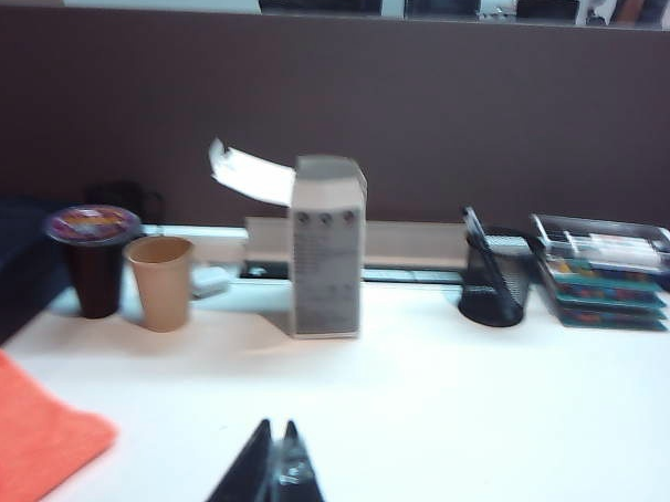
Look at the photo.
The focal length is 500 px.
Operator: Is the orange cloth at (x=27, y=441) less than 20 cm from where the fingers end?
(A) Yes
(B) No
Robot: B
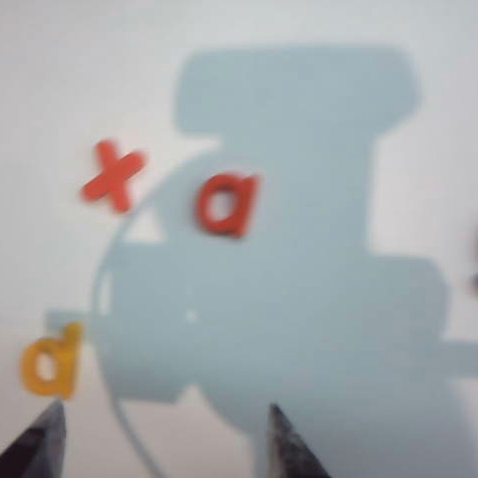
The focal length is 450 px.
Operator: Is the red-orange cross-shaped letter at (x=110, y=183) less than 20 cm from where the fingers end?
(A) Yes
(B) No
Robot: A
